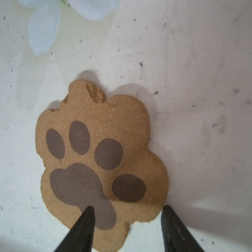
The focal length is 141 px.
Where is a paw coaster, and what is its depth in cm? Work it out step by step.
Location: (98, 157)
Opposite edges: (47, 109), (156, 216)
Apparent size = √((156 − 47)² + (216 − 109)²) = 153 px
Physical size ≈ 11.5 cm
Depth = focal length × physical size / apparent size = 141 × 11.5 / 153 = 10.6 cm
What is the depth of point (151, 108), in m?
0.09
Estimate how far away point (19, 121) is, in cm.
14.3
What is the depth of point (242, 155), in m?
0.07
